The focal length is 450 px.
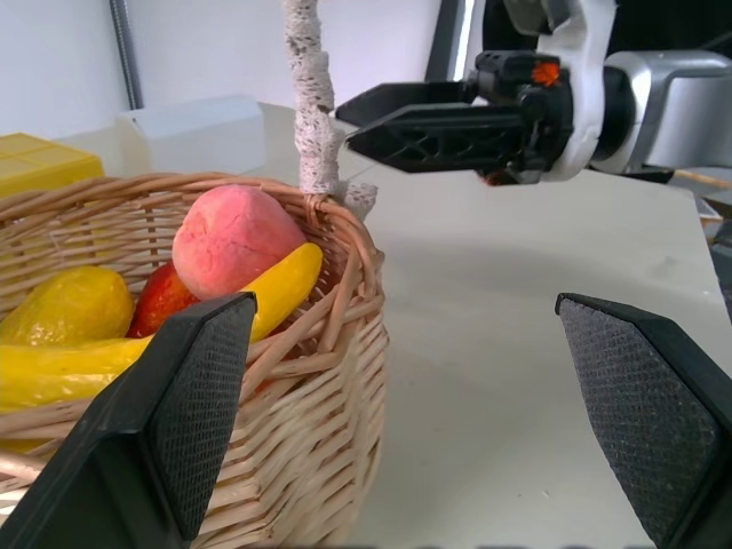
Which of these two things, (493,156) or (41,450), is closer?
(41,450)

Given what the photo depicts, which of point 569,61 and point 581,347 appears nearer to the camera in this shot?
point 581,347

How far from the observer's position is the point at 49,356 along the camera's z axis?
17.8 centimetres

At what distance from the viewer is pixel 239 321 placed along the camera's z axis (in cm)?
9.5

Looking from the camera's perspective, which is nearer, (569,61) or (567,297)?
(567,297)

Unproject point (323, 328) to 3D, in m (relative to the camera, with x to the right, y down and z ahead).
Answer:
(-0.013, 0.016, 0.137)

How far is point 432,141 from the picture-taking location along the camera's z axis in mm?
193

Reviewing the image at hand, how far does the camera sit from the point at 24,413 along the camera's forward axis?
0.103 meters

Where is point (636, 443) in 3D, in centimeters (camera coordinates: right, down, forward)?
(4.5, 2.8, 7.5)

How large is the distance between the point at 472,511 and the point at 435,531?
0.067 feet

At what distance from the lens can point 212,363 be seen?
0.079 m

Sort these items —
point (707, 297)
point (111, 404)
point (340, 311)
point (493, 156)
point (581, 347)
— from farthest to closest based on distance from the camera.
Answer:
point (707, 297)
point (493, 156)
point (340, 311)
point (581, 347)
point (111, 404)

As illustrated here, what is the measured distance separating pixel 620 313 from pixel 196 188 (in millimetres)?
234

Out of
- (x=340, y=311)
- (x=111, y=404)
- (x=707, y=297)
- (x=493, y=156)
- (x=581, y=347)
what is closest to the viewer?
(x=111, y=404)

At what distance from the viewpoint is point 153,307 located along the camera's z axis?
9.08 inches

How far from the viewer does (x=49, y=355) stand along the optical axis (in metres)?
0.179

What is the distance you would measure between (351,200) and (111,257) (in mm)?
148

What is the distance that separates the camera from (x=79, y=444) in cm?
5.6

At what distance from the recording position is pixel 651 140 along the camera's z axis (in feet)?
0.718

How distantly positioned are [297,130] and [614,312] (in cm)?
16.6

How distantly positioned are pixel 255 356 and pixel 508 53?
0.633 feet

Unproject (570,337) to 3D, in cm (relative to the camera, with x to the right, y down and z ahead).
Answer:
(4.5, 1.4, 10.0)

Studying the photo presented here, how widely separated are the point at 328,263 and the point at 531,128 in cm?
11.1
